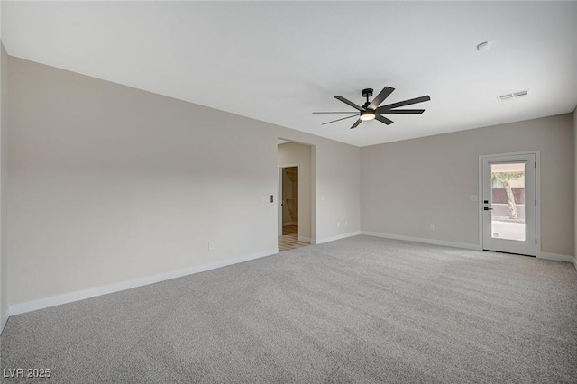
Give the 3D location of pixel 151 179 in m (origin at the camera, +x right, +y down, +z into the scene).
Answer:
(-1.96, -0.17, 3.45)

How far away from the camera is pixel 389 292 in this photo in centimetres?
311

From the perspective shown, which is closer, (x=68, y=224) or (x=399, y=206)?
(x=68, y=224)

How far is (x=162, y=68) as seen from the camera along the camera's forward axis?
282 cm

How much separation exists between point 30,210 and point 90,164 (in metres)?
0.74

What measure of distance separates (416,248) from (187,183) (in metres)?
5.07

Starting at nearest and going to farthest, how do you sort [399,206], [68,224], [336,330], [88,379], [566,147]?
[88,379] → [336,330] → [68,224] → [566,147] → [399,206]

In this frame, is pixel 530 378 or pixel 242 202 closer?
pixel 530 378

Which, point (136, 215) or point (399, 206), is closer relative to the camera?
point (136, 215)

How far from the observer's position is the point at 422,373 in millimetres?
1715

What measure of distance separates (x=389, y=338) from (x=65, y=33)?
4.03m

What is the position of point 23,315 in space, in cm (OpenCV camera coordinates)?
(-277, 129, 252)

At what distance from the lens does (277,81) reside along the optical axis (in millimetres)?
3143

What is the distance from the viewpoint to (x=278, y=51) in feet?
8.12

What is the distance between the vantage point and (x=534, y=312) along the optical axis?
8.46 feet

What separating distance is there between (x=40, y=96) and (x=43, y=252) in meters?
1.74

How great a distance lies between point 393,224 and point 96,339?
6.57m

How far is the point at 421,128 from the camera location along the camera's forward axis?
539 cm

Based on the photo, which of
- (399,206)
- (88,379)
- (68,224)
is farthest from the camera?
(399,206)

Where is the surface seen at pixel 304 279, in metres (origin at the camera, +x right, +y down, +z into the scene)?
(0.23, 1.30, 3.55)

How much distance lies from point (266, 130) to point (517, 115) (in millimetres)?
4808

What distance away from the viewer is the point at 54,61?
2666 millimetres

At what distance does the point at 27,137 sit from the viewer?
2621mm
